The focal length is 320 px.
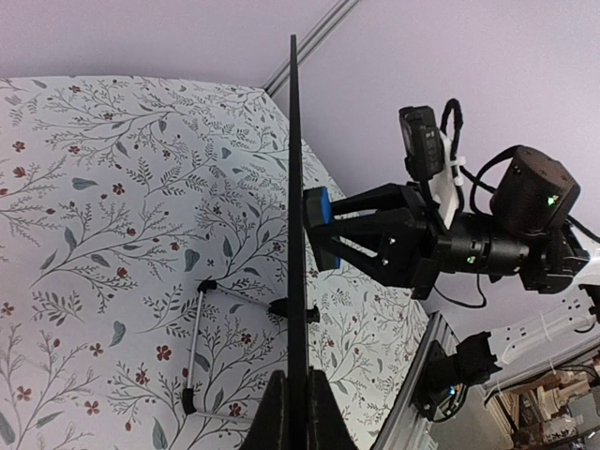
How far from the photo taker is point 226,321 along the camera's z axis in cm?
35.1

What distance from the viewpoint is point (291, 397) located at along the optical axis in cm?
7.8

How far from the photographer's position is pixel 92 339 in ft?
0.782

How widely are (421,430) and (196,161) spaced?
58.5cm

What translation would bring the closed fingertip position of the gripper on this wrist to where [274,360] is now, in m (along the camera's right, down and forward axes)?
(-0.028, 0.117, 0.267)

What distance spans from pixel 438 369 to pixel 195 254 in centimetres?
48.6

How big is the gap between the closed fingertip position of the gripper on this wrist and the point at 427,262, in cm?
16.9

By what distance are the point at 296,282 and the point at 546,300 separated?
76.1 cm

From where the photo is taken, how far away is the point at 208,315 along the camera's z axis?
1.116 ft

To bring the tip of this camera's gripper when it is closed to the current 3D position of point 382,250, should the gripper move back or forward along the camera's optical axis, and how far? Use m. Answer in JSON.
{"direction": "forward", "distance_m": 0.156}

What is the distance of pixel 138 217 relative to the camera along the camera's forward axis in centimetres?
34.6

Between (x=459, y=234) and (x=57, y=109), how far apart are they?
19.58 inches

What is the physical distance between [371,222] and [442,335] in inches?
22.63

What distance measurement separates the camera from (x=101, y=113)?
1.255 ft

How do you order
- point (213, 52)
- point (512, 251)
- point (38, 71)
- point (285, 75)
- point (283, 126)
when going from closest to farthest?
point (512, 251) < point (38, 71) < point (213, 52) < point (283, 126) < point (285, 75)

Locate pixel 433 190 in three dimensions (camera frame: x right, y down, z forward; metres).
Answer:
(0.107, -0.024, 0.236)

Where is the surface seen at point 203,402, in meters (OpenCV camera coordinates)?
(-0.093, 0.182, 0.275)

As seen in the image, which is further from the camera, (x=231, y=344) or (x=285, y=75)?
(x=285, y=75)

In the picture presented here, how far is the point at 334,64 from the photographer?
0.715 m

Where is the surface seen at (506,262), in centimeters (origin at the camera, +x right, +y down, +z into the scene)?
(19.5, 3.9, 25.3)

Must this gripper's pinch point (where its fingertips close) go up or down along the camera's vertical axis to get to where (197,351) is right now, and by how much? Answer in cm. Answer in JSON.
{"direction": "down", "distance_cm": 8.5}

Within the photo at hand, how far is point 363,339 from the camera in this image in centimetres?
48.7

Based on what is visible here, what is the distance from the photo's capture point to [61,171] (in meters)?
0.300

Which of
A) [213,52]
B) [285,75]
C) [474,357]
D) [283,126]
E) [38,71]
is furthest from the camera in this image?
[285,75]

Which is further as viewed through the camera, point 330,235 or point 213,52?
point 213,52

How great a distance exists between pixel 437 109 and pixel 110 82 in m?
0.635

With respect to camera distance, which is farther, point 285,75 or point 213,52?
point 285,75
